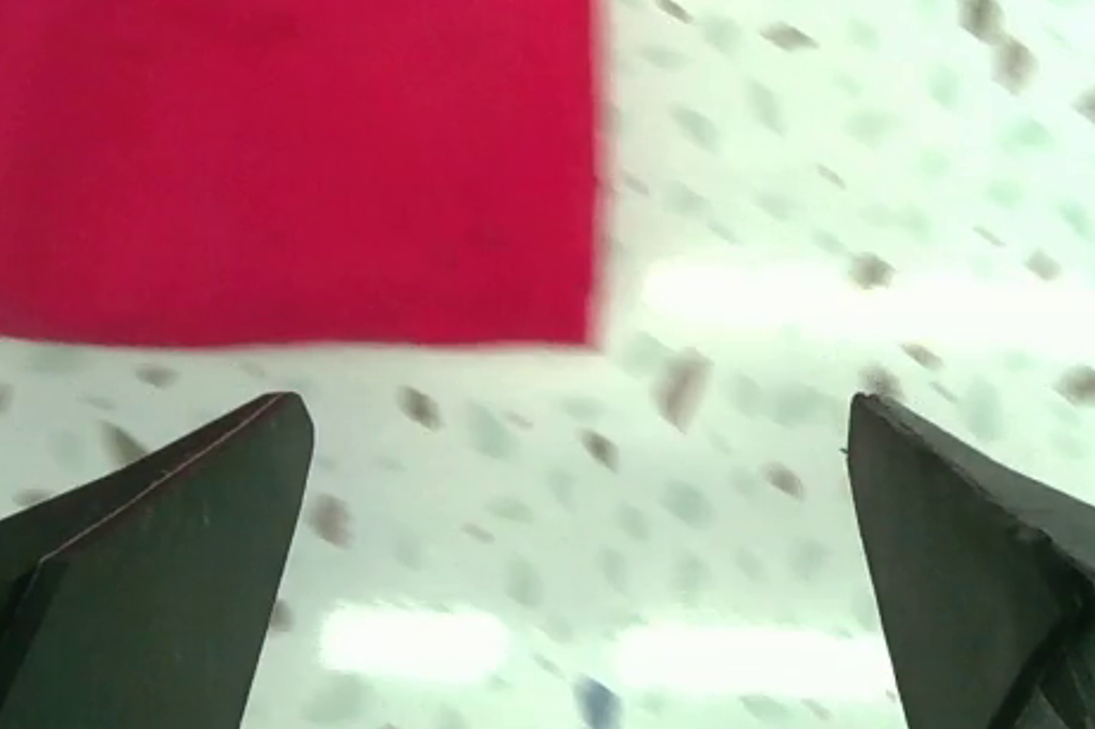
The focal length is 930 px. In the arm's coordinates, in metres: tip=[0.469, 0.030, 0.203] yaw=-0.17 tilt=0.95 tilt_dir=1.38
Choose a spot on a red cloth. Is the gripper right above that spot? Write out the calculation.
Red cloth: pixel (255, 60)
Going straight down, the gripper lands at: (579, 384)
Offset right in the image ≈ -0.113 m
Offset up in the image ≈ 0.110 m
Image right, in the arm's axes = (cos(yaw), sin(yaw)) = (cos(-0.17), sin(-0.17)) = (0.986, -0.169)
Image up, in the arm's axes = (-sin(yaw), cos(yaw)) = (0.169, 0.986)
Move = offset right * image right + offset up * image up = -0.113 * (0.986, -0.169) + 0.110 * (0.169, 0.986) = (-0.093, 0.128) m
Goal = tip + move = (0.469, 0.030) + (-0.093, 0.128) = (0.376, 0.158) m
Distance to move = sqrt((-0.093)^2 + 0.128^2) = 0.158 m
Lined up (within 0.02 m)? 0.158 >= 0.02, so no
